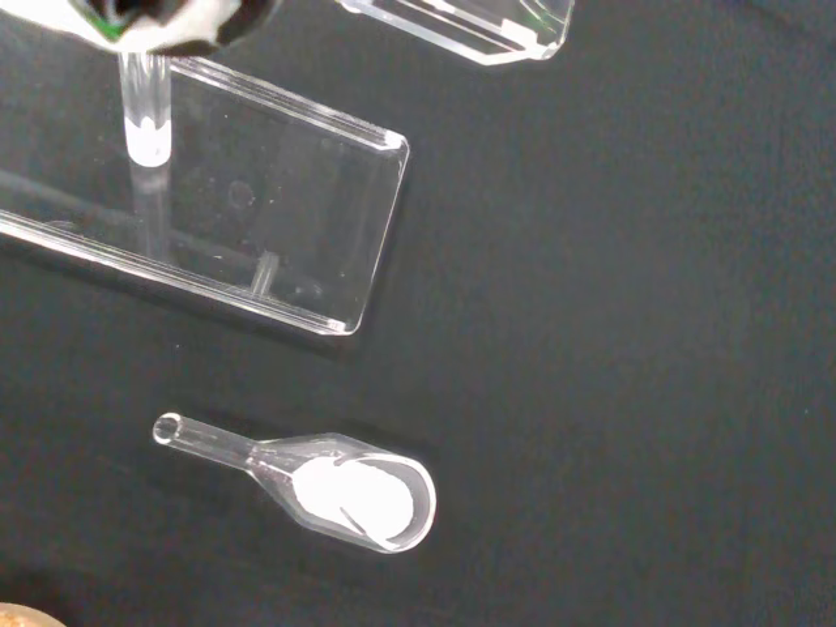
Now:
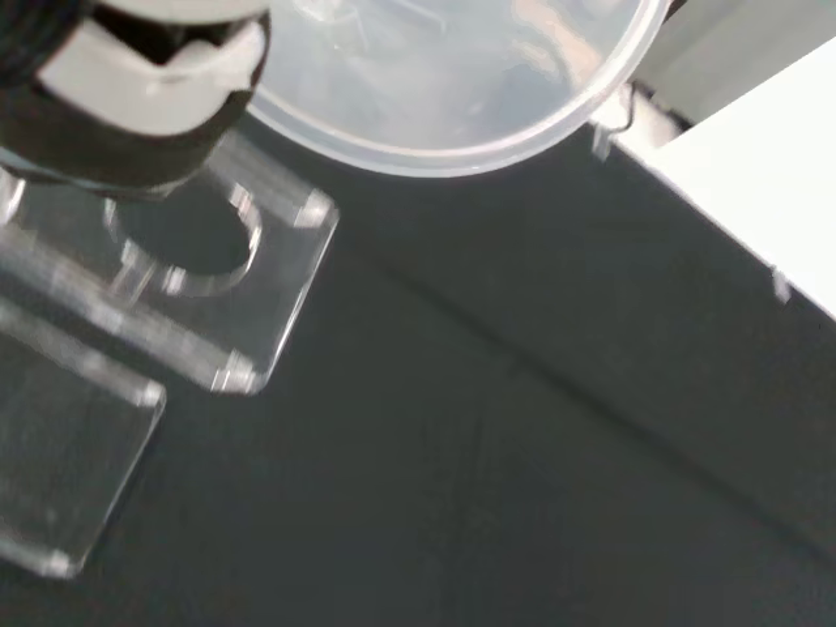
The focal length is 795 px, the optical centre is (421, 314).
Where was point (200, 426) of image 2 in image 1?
[454, 165]
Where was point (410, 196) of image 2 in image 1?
out of view
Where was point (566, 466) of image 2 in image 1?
out of view
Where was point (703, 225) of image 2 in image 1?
out of view
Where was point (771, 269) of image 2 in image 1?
out of view
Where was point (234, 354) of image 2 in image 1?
[507, 21]
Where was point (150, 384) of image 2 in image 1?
[392, 124]
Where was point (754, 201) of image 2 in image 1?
out of view
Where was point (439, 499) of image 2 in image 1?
[746, 220]
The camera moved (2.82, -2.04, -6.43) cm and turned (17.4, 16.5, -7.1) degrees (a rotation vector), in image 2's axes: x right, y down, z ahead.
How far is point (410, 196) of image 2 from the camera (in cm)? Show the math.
In image 1: out of view, so can't triangulate
Depth by eye ≈ 61.2 cm
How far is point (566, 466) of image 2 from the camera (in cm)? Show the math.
In image 1: out of view, so can't triangulate
Depth by eye ≈ 57.6 cm
